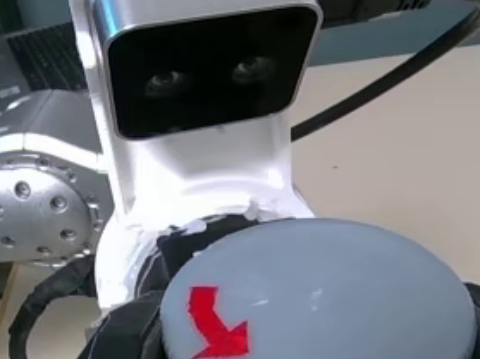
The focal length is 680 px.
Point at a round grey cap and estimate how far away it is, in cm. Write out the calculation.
Position in the image: (320, 335)
Edge pixels: (164, 335), (473, 335)
Apparent size = 473 - 164 = 309 px
True size ≈ 5.0 cm
Distance = focal length × true size / apparent size = 680 × 5.0 / 309 = 11.0 cm
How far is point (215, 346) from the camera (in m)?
0.11
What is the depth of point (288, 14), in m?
0.14
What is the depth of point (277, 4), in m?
0.14
